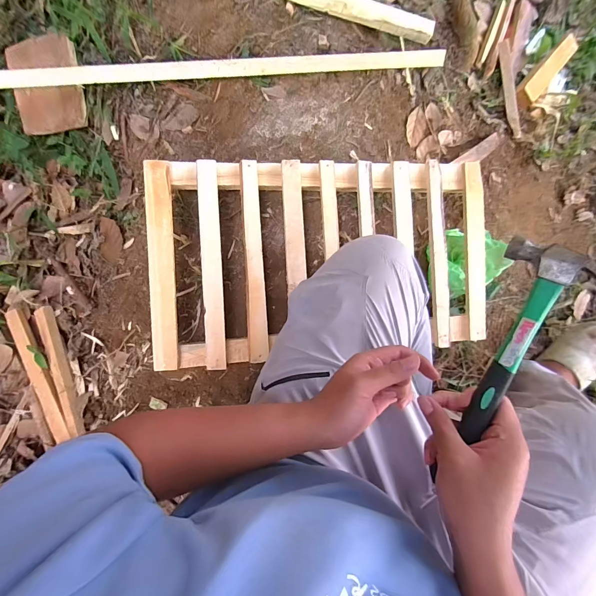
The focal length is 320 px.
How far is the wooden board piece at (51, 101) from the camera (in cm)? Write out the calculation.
Opposite edges: (37, 36), (60, 133)
Physical size ≈ 22.1 cm
Apparent size = sqrt((60 - 37)^2 + (133 - 36)^2) = 100 px
Distance = focal length * physical size / apparent size = 320 * 22.1 / 100 = 70.7 cm
